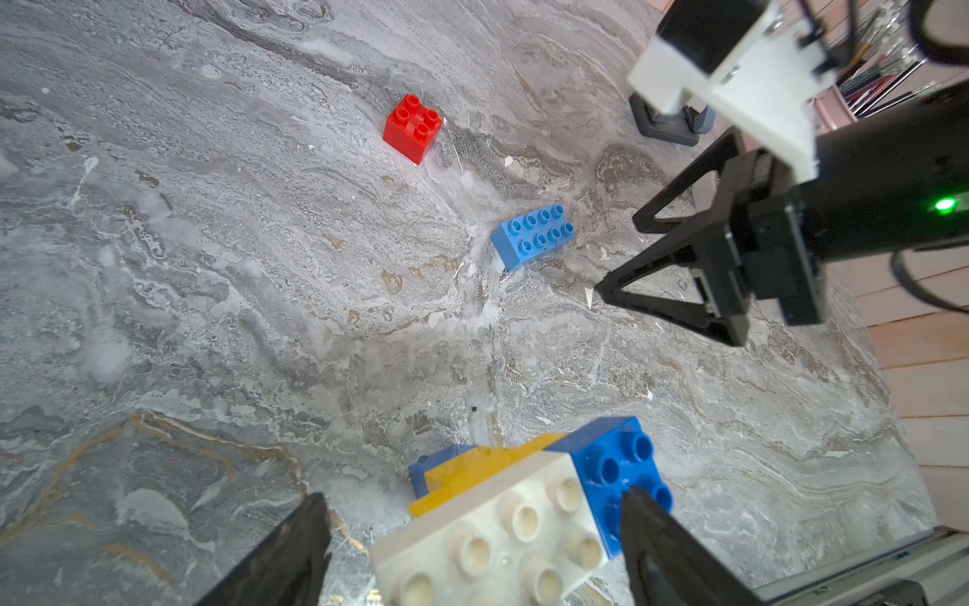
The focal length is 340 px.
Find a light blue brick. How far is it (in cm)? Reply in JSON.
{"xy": [536, 232], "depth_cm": 26.2}
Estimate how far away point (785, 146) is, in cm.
14.6
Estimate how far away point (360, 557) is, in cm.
17.3
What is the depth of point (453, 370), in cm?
22.2
